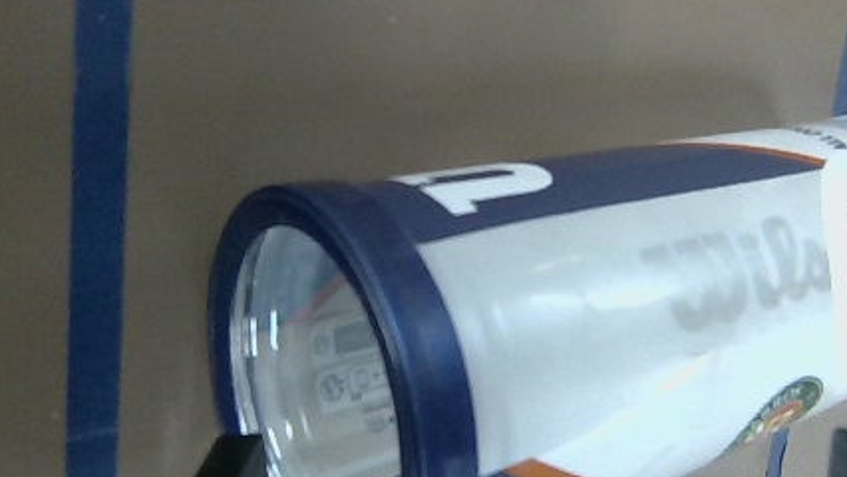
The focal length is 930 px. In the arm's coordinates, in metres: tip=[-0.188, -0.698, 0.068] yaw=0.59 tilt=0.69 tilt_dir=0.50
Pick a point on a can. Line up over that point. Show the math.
Can: pixel (663, 330)
Spot straight below the gripper: (546, 452)
Error right in the picture ~ 0.024 m
Error up in the picture ~ 0.018 m
Picture right, in the arm's axes = (cos(yaw), sin(yaw)) = (cos(0.59), sin(0.59)) = (0.831, 0.556)
Picture up, in the arm's axes = (-sin(yaw), cos(yaw)) = (-0.556, 0.831)
Move = error right * picture right + error up * picture up = 0.024 * (0.831, 0.556) + 0.018 * (-0.556, 0.831) = (0.010, 0.028) m
Goal = tip + move = (-0.188, -0.698) + (0.010, 0.028) = (-0.178, -0.670) m
Distance to move = sqrt(0.010**2 + 0.028**2) = 0.030 m
Lined up before the move (within 0.02 m)? 0.030 >= 0.02, so no
